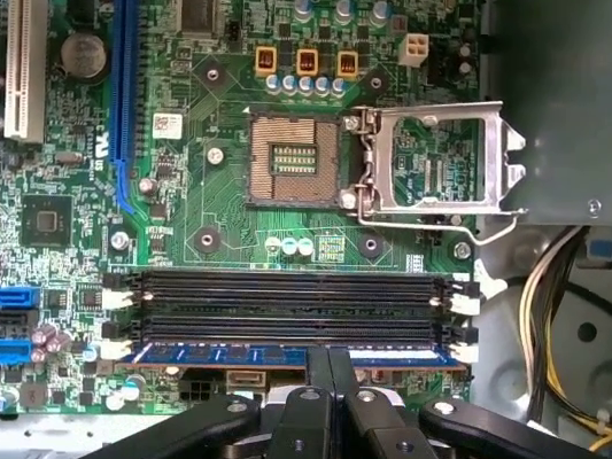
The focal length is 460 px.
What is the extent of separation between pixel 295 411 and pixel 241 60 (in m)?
0.158

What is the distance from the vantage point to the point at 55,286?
0.201 meters

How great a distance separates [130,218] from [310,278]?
0.281 ft

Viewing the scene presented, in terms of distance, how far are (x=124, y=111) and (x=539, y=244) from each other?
0.668 ft

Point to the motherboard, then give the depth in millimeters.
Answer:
[215, 208], 206 millimeters

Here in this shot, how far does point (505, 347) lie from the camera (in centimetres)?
22.8

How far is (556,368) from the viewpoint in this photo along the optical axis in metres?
0.229

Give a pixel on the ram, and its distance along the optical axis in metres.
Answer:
(271, 355), 0.187 metres

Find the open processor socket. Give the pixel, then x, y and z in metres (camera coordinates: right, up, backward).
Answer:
(296, 161), at (-0.004, 0.031, -0.207)

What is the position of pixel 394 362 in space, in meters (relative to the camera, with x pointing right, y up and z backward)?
(0.036, -0.053, -0.184)

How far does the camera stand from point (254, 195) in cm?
20.5

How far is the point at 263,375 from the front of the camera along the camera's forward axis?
0.198 m

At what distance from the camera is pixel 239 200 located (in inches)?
8.12

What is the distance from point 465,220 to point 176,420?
15.9 cm

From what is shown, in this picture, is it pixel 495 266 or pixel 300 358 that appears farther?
pixel 495 266

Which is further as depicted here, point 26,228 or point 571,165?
point 26,228

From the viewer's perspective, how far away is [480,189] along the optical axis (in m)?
0.204

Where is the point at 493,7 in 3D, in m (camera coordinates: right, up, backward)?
(0.092, 0.109, -0.220)

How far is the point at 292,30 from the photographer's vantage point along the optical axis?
207 mm

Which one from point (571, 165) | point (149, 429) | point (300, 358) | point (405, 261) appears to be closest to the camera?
point (149, 429)
